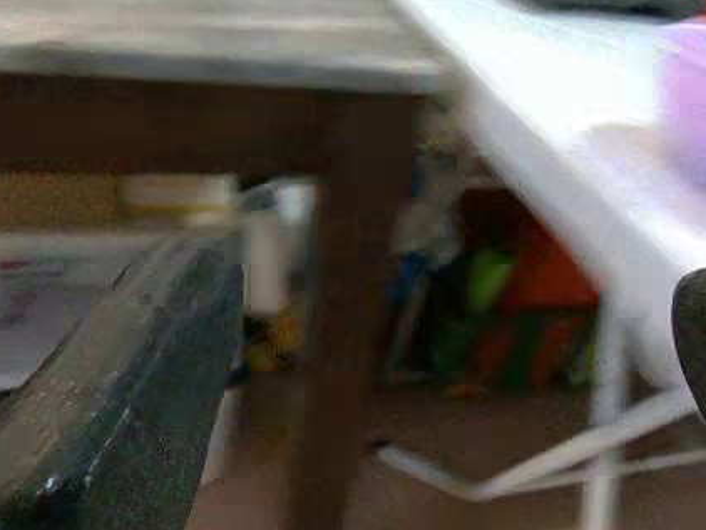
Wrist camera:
The distance from the camera to the point at (139, 186) minus the distance to the point at (166, 61) comes out to five hundred ninety-eight millimetres.
The point at (703, 402) lies at a distance from the point at (139, 186) of about nine hundred ninety-one millimetres.
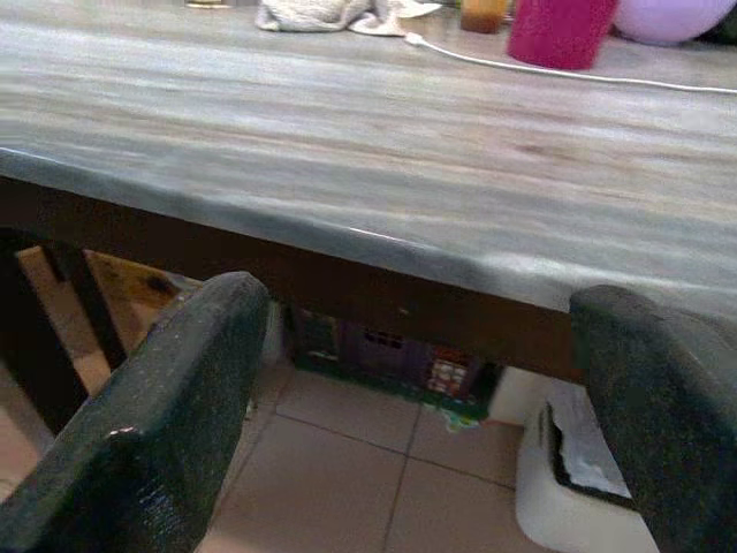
The distance from the camera to the point at (192, 93) minus the distance to the point at (45, 129) comes out to fifty-three millimetres.
The point at (555, 42) lies at a distance from the point at (492, 203) of about two hundred ninety-six millimetres.
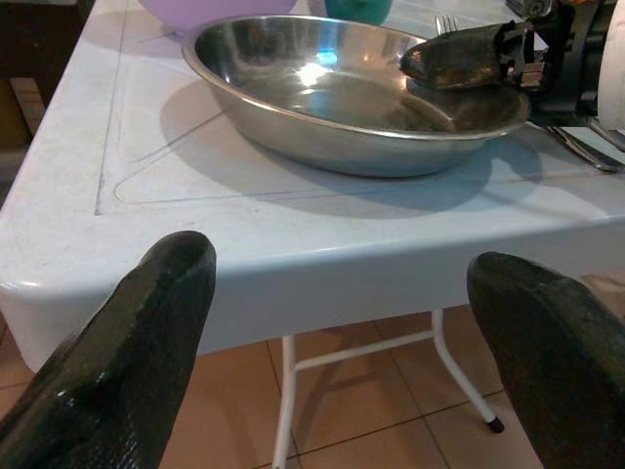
The distance from the camera to the point at (420, 386) minus the distance to the point at (558, 185) comes out to seven hundred fourteen millimetres.
The point at (68, 115) lies at a distance from the point at (367, 276) of about one hundred fifty-eight millimetres.
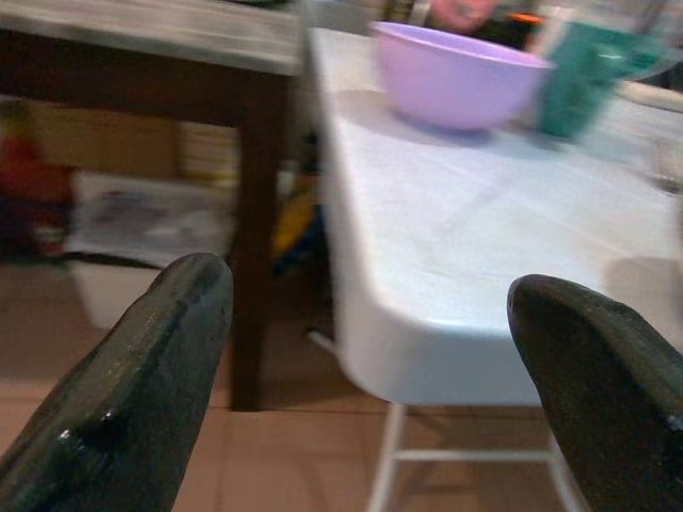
The distance from the camera to the point at (644, 273) minus the distance to the point at (633, 429) comes out to one hundred fifty-five millimetres.
The point at (633, 429) lies at a distance from the point at (216, 448) of about nine hundred five millimetres.
